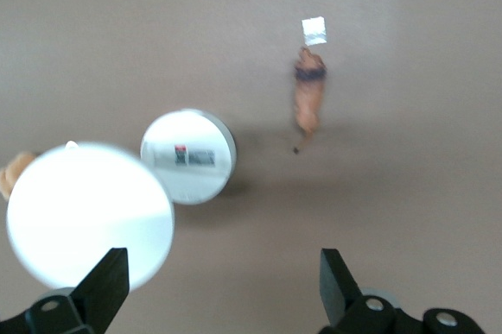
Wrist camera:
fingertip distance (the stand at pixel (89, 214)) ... 12.8 cm
